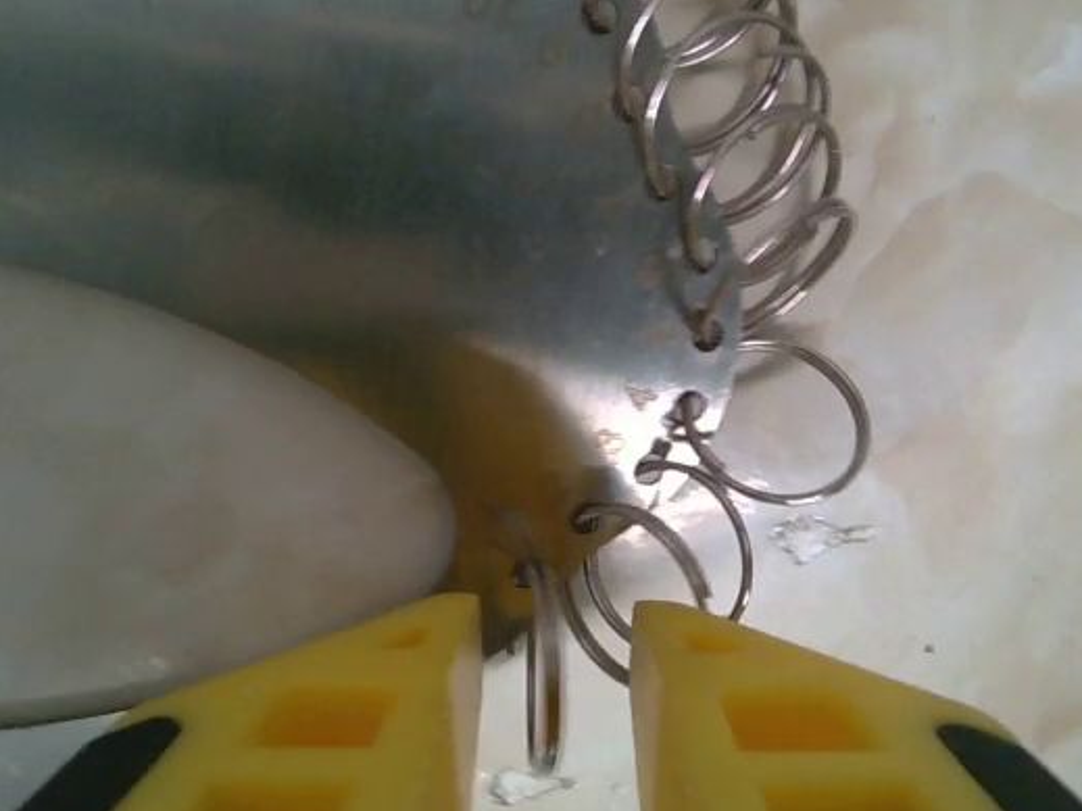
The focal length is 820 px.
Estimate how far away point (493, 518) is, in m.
0.10
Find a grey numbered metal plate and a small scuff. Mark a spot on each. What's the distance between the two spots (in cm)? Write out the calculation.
Grey numbered metal plate: pixel (201, 82), depth ≈ 8.1 cm
Small scuff: pixel (511, 789), depth ≈ 11.0 cm
Gap in the image plane ≈ 9.1 cm
Depth gap = 11.0 − 8.1 = 2.9 cm
Distance = √(gap in the image plane² + depth gap²) = √(9.1² + 2.9²) = 9.6 cm
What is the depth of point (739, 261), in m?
0.10
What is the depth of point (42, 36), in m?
0.08
